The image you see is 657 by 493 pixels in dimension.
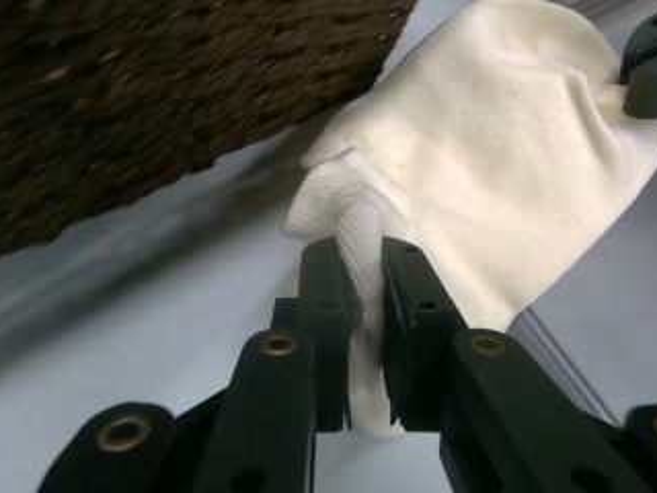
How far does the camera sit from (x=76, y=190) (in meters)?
0.120

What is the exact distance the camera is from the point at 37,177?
11.0 cm

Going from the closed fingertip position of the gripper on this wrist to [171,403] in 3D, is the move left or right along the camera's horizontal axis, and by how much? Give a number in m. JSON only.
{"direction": "left", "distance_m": 0.052}

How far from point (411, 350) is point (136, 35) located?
0.084 metres

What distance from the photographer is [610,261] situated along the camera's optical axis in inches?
7.36

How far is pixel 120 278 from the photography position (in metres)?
0.135

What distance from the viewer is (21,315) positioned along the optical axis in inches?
4.89

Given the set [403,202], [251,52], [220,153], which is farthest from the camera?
[220,153]

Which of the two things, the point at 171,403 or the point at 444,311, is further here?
the point at 171,403

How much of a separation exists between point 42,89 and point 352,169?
68 millimetres

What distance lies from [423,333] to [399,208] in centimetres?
3.6

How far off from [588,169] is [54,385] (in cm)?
14.9

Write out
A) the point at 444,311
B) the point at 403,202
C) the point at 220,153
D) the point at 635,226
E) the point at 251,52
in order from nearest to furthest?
the point at 444,311, the point at 403,202, the point at 251,52, the point at 220,153, the point at 635,226

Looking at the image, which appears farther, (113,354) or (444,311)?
(113,354)

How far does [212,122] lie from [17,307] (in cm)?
7.8

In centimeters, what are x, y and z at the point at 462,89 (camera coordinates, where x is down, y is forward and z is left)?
(-3.9, 11.1, -3.3)

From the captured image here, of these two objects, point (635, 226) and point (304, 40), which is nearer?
point (304, 40)

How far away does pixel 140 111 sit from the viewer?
0.116m

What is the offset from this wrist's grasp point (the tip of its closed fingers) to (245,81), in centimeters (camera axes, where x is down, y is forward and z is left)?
(-5.7, 1.9, 3.2)

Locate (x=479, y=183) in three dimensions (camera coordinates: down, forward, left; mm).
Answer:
(-15, 107, -36)

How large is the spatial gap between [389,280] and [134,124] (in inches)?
3.19

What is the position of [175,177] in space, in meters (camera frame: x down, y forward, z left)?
(-0.023, 0.144, 0.050)

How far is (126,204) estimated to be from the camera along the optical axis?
0.452ft

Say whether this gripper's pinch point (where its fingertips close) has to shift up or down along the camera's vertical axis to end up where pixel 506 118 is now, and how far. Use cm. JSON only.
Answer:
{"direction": "up", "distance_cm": 3.8}

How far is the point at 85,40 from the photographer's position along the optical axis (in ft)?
0.285

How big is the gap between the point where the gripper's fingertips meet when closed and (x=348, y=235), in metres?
0.027

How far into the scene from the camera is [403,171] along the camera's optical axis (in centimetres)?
10.6
